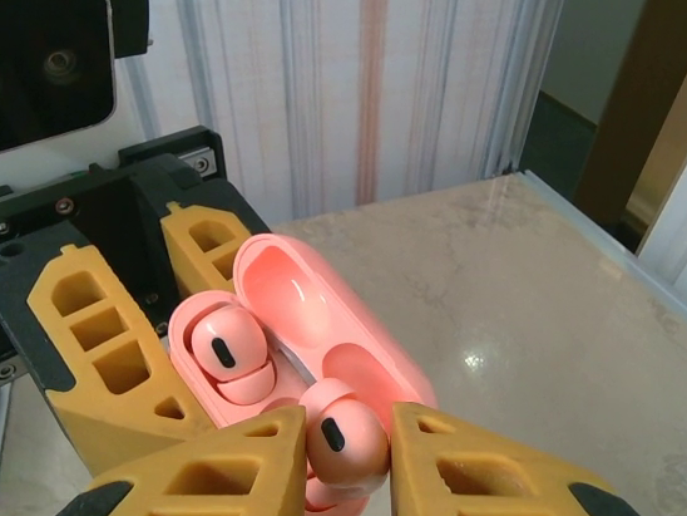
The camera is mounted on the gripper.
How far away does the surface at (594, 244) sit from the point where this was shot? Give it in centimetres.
about 66.7 cm
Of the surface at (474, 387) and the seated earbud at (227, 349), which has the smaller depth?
the seated earbud at (227, 349)
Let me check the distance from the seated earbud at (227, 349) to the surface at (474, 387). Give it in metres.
about 0.435 m
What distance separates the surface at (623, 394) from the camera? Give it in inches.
about 19.3 in
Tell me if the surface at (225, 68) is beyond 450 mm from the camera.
yes
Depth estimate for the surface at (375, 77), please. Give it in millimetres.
about 679 mm
